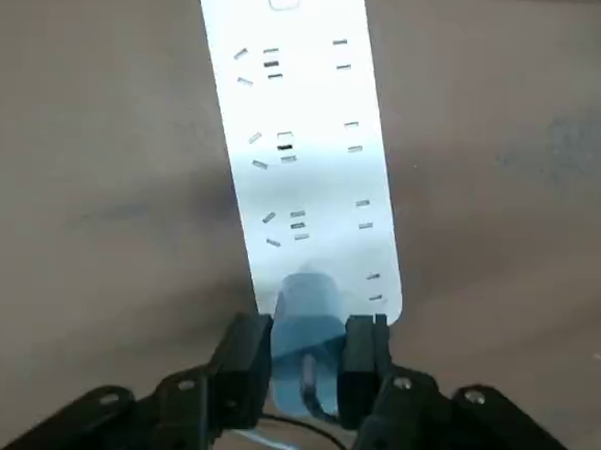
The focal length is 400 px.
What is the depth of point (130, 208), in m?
0.221
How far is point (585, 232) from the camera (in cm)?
26.3
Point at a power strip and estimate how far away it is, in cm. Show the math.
Pixel: (301, 130)
Opposite edges: (227, 147), (380, 127)
Apparent size = sqrt((380 - 227)^2 + (147 - 127)^2) = 154 px
True size: about 8.0 cm
Depth = focal length * true size / apparent size = 400 * 8.0 / 154 = 20.8 cm
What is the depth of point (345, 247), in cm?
21.9
